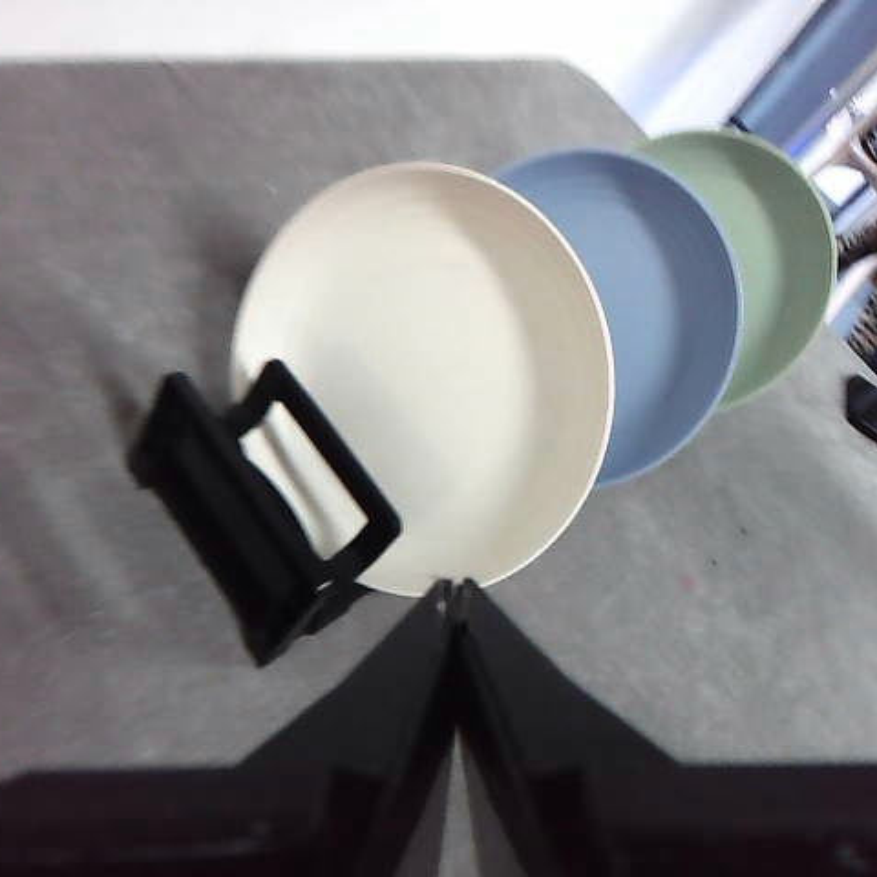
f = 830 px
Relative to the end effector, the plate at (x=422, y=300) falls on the left.
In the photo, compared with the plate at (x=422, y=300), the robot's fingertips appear lower.
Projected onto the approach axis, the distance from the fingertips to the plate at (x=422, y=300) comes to 300 millimeters.
